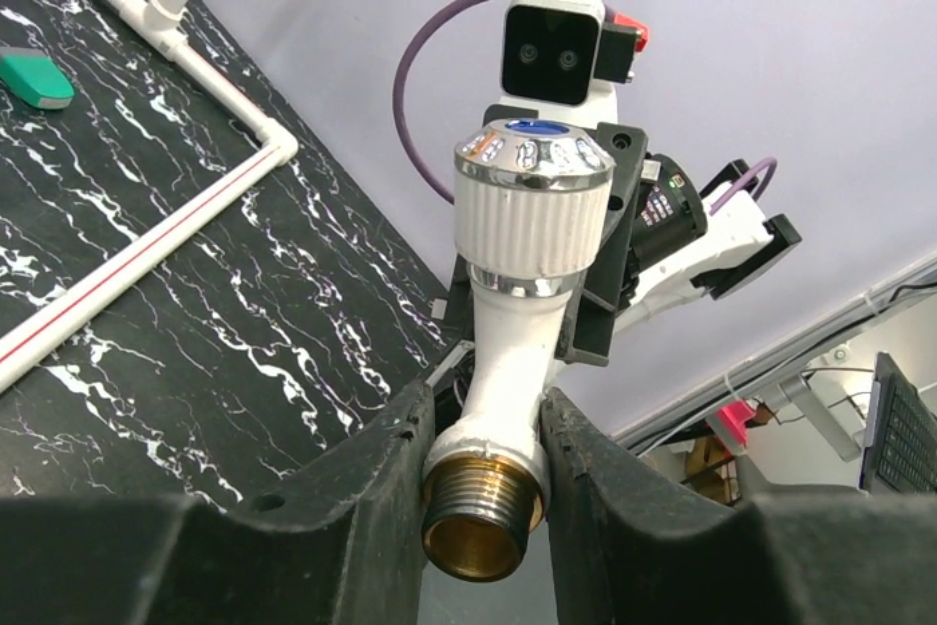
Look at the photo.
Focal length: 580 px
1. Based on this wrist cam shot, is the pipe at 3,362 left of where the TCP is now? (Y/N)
Y.
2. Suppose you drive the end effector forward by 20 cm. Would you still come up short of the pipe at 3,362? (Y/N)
N.
